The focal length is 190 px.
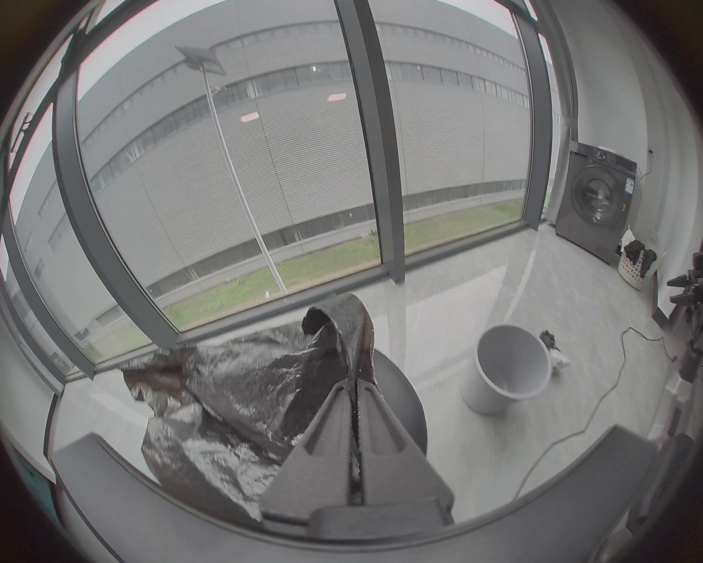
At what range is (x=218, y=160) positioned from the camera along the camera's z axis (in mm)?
593

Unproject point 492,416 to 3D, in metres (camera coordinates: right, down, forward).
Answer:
(0.457, 0.438, 0.450)

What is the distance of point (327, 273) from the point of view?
1.07 meters

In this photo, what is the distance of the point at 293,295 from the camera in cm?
106.3

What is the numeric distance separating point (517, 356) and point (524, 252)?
40.67 inches

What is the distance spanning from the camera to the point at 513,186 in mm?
1129

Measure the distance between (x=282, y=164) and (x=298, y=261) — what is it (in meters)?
0.48

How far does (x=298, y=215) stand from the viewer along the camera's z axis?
845mm

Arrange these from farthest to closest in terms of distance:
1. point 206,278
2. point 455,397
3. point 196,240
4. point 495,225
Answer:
point 495,225, point 206,278, point 196,240, point 455,397

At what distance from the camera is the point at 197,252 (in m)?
0.77

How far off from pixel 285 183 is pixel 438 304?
0.91m

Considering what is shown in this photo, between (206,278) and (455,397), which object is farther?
(206,278)

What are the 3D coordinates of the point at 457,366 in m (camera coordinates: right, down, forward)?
(0.397, 0.315, 0.627)

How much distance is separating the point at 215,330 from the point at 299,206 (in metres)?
0.86

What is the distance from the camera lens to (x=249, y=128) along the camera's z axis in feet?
1.85

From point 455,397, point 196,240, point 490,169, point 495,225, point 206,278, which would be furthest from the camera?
point 495,225

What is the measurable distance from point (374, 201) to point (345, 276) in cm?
45.6

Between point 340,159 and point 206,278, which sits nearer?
point 340,159

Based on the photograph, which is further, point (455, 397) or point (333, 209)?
point (333, 209)

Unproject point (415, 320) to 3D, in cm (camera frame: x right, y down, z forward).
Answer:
(29.0, 17.4, 83.9)

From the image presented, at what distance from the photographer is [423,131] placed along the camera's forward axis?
2.507ft

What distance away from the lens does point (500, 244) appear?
118.6cm

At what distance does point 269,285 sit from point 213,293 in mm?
329
